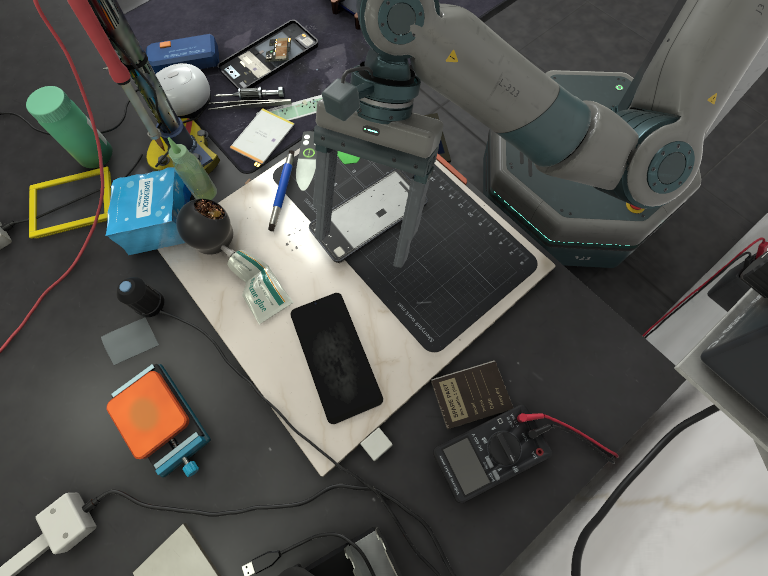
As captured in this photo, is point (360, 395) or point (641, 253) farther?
point (641, 253)

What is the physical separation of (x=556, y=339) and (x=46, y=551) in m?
0.653

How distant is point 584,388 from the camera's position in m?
0.586

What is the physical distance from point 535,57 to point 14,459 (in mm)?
1924

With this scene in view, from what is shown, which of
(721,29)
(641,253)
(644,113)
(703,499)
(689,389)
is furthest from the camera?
(641,253)

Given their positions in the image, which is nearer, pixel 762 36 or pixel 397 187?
pixel 762 36

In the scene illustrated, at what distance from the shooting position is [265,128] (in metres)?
0.747

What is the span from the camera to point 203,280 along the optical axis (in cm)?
65.0

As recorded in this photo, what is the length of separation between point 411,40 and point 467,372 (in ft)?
1.238

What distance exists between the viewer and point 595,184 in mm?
548

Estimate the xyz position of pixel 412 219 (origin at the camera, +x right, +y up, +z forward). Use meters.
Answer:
(0.033, 0.078, 0.541)

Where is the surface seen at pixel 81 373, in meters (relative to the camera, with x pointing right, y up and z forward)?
(-0.393, -0.111, 0.616)

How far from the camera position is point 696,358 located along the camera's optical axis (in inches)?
9.69

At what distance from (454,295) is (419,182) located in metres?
0.178

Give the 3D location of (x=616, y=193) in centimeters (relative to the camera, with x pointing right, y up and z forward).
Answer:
(27.5, 11.2, 56.1)

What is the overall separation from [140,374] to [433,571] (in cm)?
41.7

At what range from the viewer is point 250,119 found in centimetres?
76.3

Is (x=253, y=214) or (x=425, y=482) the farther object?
(x=253, y=214)

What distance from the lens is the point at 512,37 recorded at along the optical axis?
6.029 feet

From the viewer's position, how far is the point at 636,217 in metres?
1.226

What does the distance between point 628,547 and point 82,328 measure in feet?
2.214

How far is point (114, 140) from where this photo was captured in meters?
0.760

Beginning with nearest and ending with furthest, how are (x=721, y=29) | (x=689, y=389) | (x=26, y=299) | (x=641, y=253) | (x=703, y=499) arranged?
(x=703, y=499) < (x=721, y=29) < (x=689, y=389) < (x=26, y=299) < (x=641, y=253)
